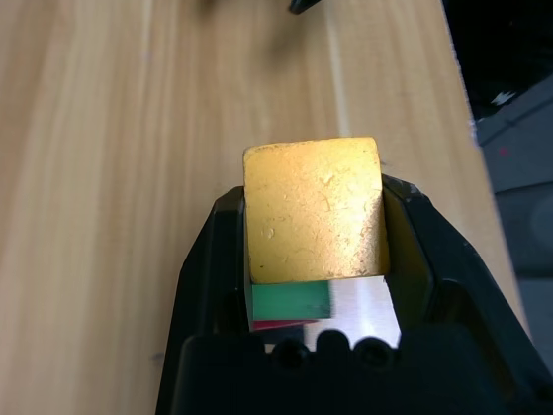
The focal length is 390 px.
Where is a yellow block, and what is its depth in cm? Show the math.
Position in the image: (315, 217)
Edge pixels: (308, 142), (319, 279)
Span in the image = √((319 - 308)² + (279 - 142)²) = 137 px
Physical span ≈ 4.0 cm
Distance = focal length · physical span / span in the image = 390 · 4.0 / 137 = 11.4 cm
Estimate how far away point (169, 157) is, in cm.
27.0
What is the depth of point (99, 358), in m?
0.224
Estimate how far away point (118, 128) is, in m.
0.281
